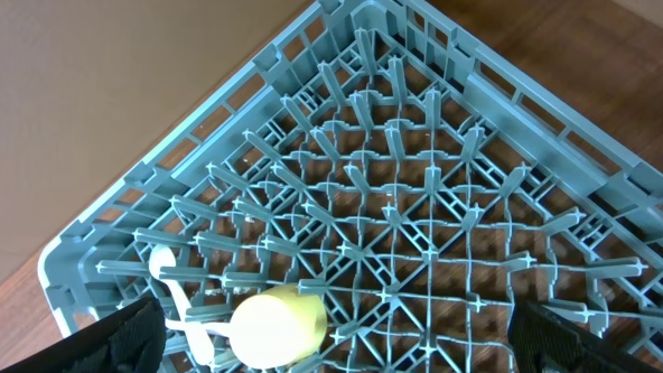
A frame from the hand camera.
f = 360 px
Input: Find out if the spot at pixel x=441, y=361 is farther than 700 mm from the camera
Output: No
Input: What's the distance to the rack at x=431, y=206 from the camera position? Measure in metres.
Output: 0.368 m
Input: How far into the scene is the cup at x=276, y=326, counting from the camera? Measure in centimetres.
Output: 29.6 cm
